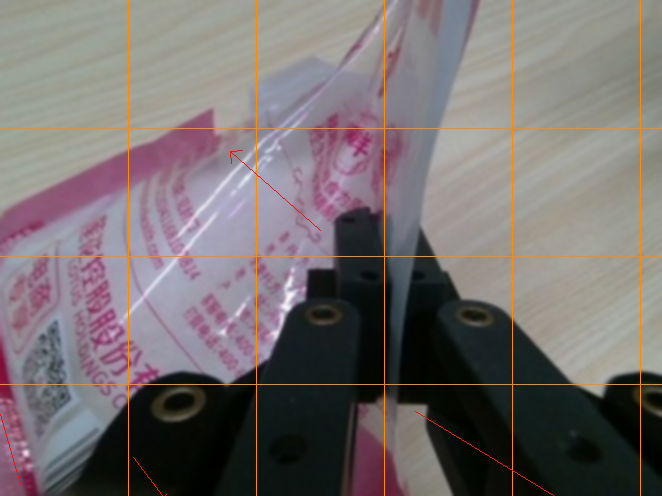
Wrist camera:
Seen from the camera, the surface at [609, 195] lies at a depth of 7.3 inches.
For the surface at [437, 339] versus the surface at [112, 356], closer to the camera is the surface at [437, 339].
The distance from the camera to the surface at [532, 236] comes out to 6.8 inches.
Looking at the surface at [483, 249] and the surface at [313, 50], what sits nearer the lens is the surface at [483, 249].
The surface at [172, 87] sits 8.0 inches from the camera.
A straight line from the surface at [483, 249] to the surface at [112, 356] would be 5.2 inches long.
